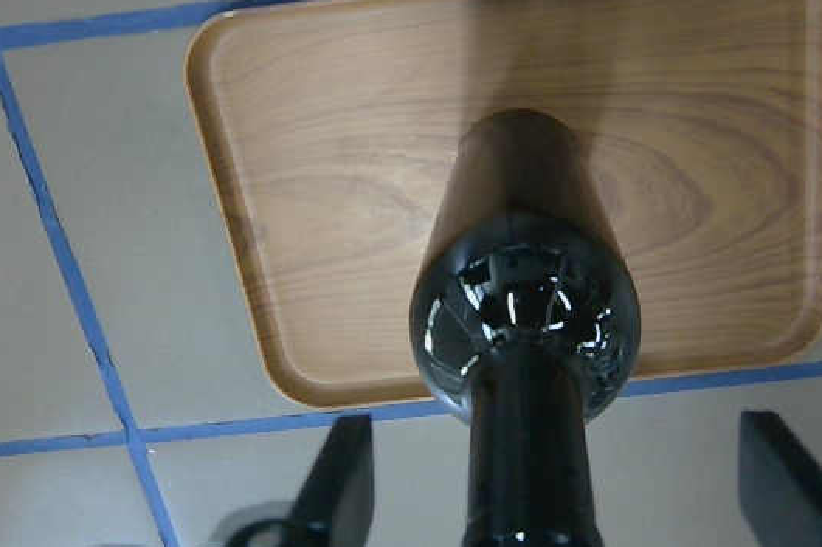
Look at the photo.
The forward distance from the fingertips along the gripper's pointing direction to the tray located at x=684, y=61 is 20 cm.
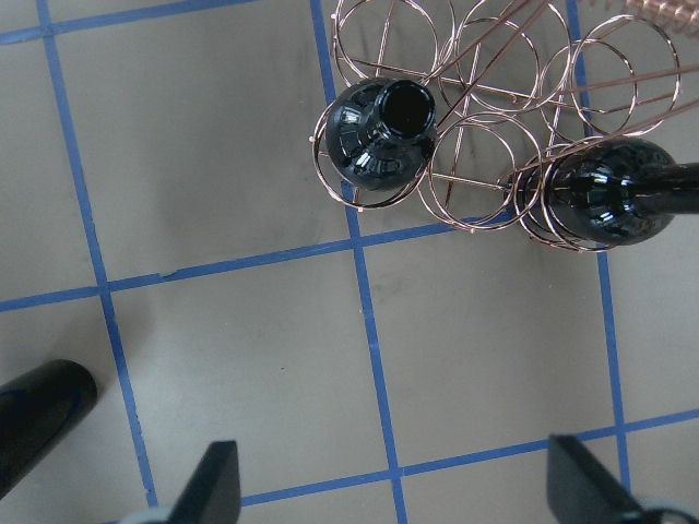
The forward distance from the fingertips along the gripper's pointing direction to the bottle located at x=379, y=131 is 9 cm.
